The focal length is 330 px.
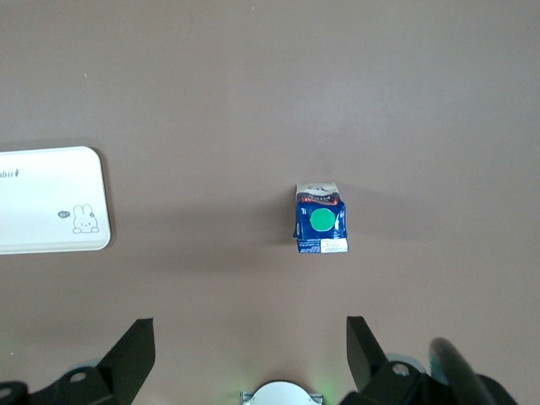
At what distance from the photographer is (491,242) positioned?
647mm

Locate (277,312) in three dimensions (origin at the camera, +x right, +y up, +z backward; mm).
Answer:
(11, -234, -703)

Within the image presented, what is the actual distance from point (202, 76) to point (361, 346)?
0.616m

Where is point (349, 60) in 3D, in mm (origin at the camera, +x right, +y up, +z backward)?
(146, 269, -609)

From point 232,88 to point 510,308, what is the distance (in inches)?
28.36

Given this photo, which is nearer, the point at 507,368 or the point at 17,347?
the point at 507,368

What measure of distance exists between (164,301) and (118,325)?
0.413 ft

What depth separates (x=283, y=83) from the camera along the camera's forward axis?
62.5cm

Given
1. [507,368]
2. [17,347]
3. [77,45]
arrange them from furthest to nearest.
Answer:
[17,347] → [507,368] → [77,45]

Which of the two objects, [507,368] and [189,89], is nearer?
[189,89]

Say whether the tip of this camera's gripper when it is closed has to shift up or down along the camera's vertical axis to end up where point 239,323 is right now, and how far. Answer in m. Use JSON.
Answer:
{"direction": "down", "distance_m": 0.202}

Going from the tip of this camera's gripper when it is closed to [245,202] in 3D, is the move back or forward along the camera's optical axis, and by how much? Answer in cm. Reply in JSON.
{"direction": "forward", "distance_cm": 50.4}

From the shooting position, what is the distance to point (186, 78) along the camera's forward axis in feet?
2.085

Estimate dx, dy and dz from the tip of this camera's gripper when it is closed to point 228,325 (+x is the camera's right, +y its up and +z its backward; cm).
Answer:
(-8.6, -20.7, -55.2)

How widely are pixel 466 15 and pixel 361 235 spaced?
1.461ft

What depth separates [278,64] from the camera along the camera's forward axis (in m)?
0.620

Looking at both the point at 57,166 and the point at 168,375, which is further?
the point at 168,375

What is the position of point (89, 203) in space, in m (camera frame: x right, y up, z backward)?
(-0.384, 0.000, -0.684)

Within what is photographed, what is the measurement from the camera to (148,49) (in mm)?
631

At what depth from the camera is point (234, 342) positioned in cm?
72.1

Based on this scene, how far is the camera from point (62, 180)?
0.680m

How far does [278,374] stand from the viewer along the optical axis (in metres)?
0.727

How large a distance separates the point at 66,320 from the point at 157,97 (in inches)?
21.45

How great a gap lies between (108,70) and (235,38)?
10.32 inches

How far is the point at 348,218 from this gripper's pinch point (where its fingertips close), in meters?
0.523

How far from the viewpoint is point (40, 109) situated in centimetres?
66.5

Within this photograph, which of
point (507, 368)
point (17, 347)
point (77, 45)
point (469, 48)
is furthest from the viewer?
point (17, 347)
